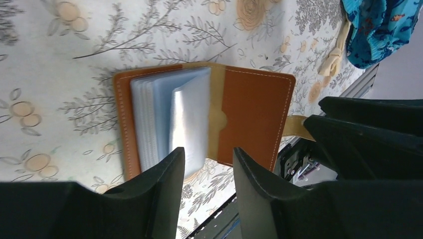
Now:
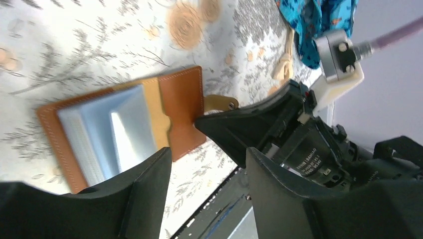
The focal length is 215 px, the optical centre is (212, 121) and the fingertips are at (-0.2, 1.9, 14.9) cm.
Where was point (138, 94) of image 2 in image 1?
[204, 77]
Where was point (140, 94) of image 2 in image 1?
[205, 77]
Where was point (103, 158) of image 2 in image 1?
[160, 138]
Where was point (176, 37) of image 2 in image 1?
[241, 14]
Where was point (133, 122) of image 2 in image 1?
[192, 107]
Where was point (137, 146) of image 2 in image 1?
[189, 133]
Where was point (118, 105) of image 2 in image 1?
[184, 84]
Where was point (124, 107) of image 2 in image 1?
[188, 88]
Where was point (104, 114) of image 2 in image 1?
[170, 92]
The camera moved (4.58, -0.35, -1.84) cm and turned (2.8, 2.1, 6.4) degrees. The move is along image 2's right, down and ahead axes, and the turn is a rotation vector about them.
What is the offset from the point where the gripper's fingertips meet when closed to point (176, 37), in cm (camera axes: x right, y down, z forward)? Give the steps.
Same point in image 1: (241, 14)
Lens distortion: small
With the camera's turn undone = (241, 14) rotated by (-2.8, -2.1, -6.4) degrees = (221, 25)
Shift in x = 221 − 176 = 45 px
Pixels from centre = 221 − 212 = 9 px
Depth = (focal length × move right − pixels from centre × move ahead) / shift = (215 × 4.58 − 9 × (-1.84)) / 45 = (984.7 − (-16.56)) / 45 = 1001.26 / 45 = 22.3 cm
Right of the camera = (x − centre x) × depth / focal length = (176 − 212) × 22.3 / 215 = -3.7 cm
Down from the camera = (y − centre y) × depth / focal length = (37 − 121) × 22.3 / 215 = -8.7 cm
From the fingertips = (right, down, depth) − fingertips = (-3.7, -8.7, 22.3) − (-0.2, 1.9, 14.9) = (-3.5, -10.6, 7.4) cm
Between the fingers? no
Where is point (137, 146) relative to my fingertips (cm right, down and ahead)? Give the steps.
Same point in image 1: (189, 133)
Lens distortion: small
With the camera's turn undone = (189, 133) rotated by (-2.8, -2.1, -6.4) degrees = (183, 147)
Shift in x = 183 − 137 = 46 px
Pixels from centre = 183 − 212 = -29 px
Depth = (focal length × move right − pixels from centre × move ahead) / shift = (215 × 4.58 − (-29) × (-1.84)) / 46 = (984.7 − 53.36) / 46 = 931.34 / 46 = 20.2 cm
Right of the camera = (x − centre x) × depth / focal length = (137 − 212) × 20.2 / 215 = -7.0 cm
Down from the camera = (y − centre y) × depth / focal length = (146 − 121) × 20.2 / 215 = 2.3 cm
From the fingertips = (right, down, depth) − fingertips = (-7.0, 2.3, 20.2) − (-0.2, 1.9, 14.9) = (-6.8, 0.4, 5.3) cm
Between the fingers? no
